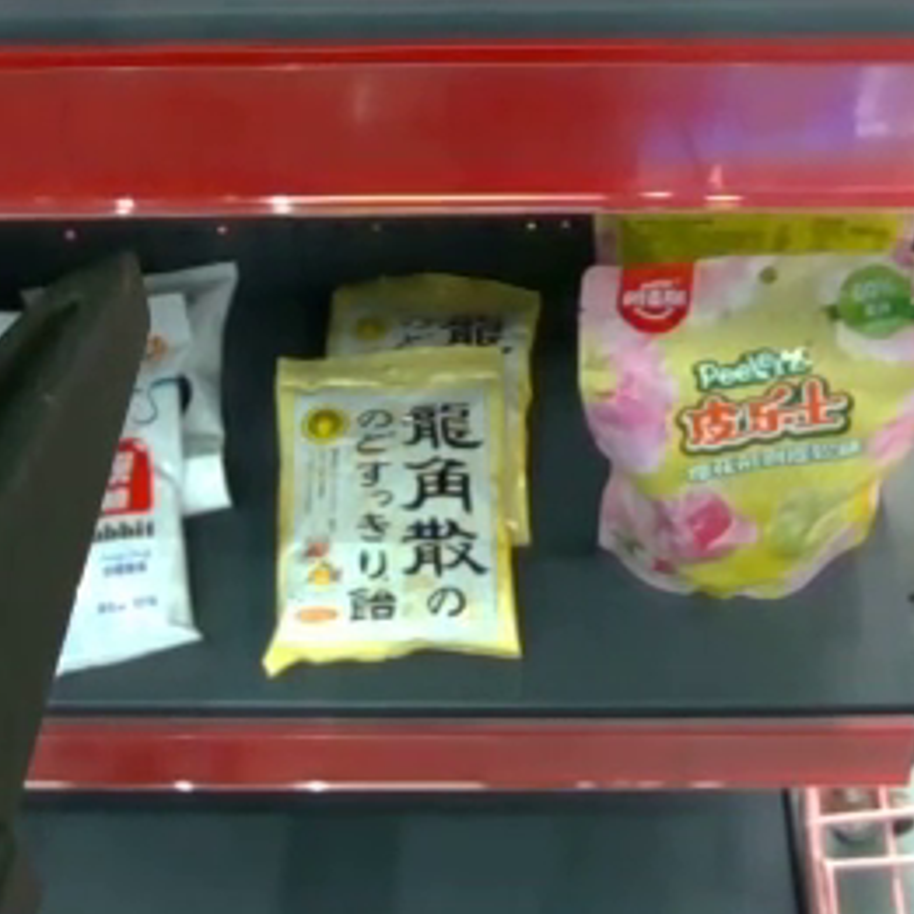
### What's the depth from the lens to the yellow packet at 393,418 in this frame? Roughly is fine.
67 cm.

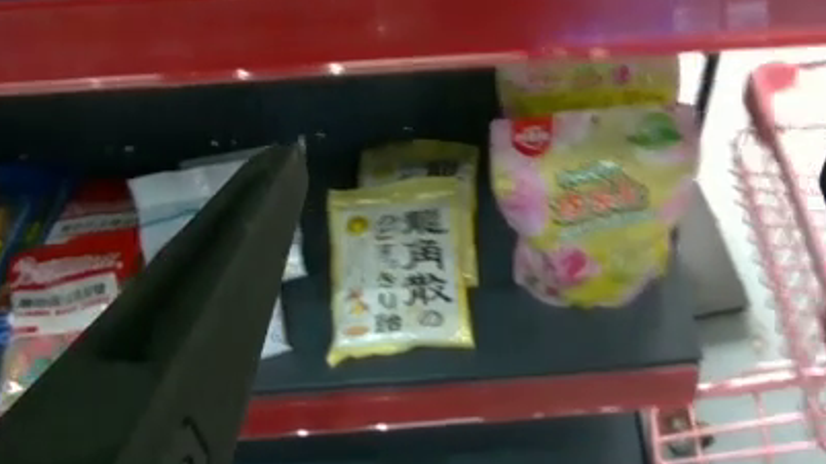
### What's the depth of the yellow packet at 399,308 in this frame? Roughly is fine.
66 cm.

